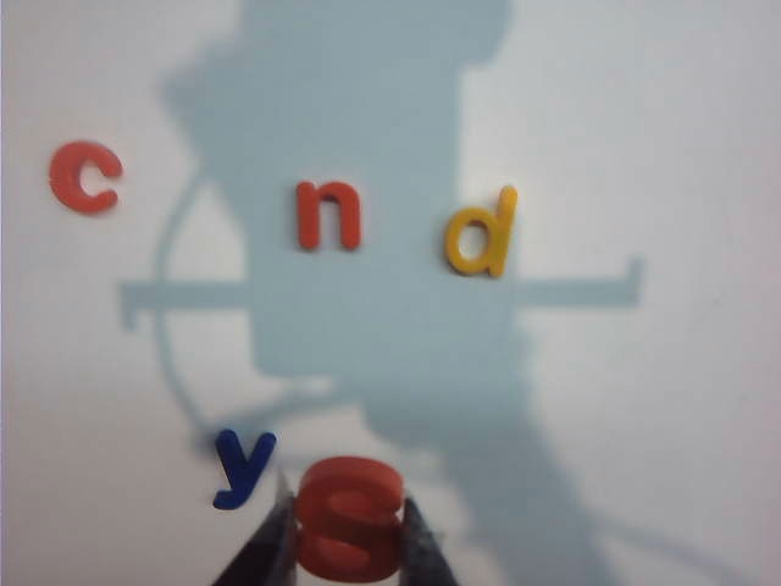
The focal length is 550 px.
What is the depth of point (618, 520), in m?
0.233
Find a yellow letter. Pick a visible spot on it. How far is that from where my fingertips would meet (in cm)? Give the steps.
Where the fingertips would meet: at (345, 507), depth ≈ 9.6 cm
Yellow letter: at (497, 225), depth ≈ 19.9 cm
Ahead = object depth - fingertip depth = 19.9 - 9.6 = 10.3 cm
Right of the fingertips ≈ 4.5 cm
Down from the fingertips ≈ -6.1 cm
Straight-line distance = √(ahead² + right² + down²) = √(10.3² + 4.5² + (-6.1)²) = 12.8 cm
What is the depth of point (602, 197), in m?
0.201
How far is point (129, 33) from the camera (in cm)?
18.5
